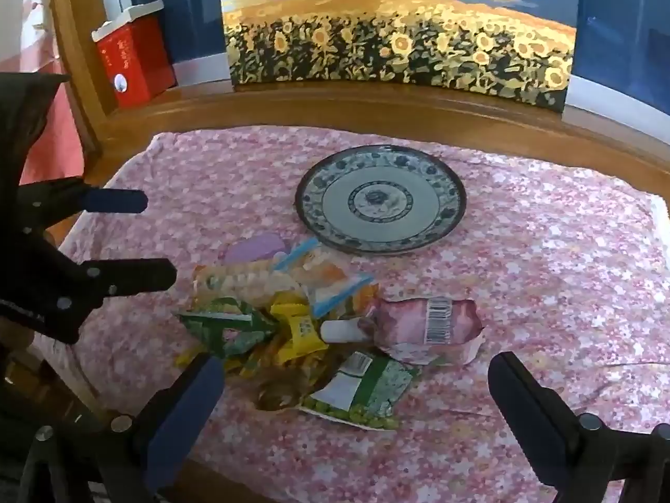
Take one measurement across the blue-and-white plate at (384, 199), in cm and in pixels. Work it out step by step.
Actual size ~ 17.7 cm
Edge pixels: (295, 199), (466, 199)
Apparent size = 466 - 295 = 171 px
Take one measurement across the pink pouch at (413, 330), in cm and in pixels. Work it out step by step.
Actual size ~ 5.9 cm
Edge pixels: (374, 332), (482, 329)
Apparent size = sqrt((482 - 374)**2 + (332 - 329)**2) = 108 px
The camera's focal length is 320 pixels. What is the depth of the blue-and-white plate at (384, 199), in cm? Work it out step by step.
Depth = focal length * actual size / apparent size = 320 * 17.7 / 171 = 33.1 cm
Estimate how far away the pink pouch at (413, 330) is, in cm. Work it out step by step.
Depth = focal length * actual size / apparent size = 320 * 5.9 / 108 = 17.5 cm
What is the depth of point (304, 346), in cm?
19.4
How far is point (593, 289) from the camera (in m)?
0.24
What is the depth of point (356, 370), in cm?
18.0
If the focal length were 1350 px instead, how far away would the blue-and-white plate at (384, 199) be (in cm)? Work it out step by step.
Depth = focal length * actual size / apparent size = 1350 * 17.7 / 171 = 139.7 cm
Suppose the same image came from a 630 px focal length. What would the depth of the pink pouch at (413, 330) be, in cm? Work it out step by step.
Depth = focal length * actual size / apparent size = 630 * 5.9 / 108 = 34.4 cm
